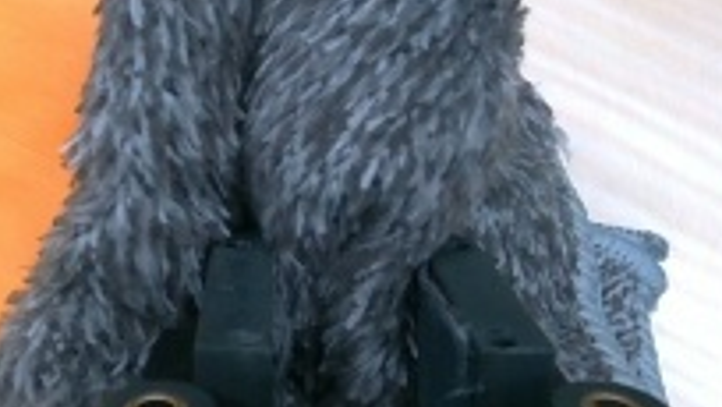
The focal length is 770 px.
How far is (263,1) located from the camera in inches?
3.78

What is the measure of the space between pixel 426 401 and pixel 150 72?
0.163 ft

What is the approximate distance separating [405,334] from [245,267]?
0.065 feet

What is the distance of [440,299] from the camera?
8.3 centimetres

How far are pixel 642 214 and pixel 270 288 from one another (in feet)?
0.592

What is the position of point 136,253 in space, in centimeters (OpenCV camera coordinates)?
(-2.6, 0.6, 8.8)

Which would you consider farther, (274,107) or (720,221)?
(720,221)

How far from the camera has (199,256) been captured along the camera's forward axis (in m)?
0.091

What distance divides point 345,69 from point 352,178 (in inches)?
0.52

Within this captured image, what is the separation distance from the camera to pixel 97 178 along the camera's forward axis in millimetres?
89

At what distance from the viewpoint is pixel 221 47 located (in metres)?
0.093

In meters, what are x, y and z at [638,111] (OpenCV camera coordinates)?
(0.086, -0.029, 0.254)

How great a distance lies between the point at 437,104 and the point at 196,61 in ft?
0.096

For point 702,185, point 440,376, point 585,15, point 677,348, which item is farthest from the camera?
point 585,15

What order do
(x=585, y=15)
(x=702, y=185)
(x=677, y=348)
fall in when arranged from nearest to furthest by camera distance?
(x=677, y=348) → (x=702, y=185) → (x=585, y=15)

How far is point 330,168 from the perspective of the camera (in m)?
0.088

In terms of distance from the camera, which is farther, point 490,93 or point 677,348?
point 677,348

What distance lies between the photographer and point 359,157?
0.291 feet

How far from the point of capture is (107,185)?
3.50 inches

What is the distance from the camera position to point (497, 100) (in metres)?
0.098

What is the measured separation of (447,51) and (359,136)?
0.015 metres

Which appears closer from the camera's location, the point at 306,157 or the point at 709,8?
the point at 306,157

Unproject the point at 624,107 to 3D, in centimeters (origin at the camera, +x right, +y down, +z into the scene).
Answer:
(8.2, -3.0, 25.3)
